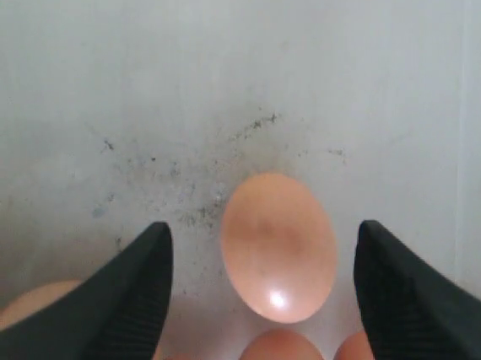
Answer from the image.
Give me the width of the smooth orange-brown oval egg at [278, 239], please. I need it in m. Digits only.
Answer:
0.040
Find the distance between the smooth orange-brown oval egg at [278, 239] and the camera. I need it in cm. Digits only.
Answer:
14.0
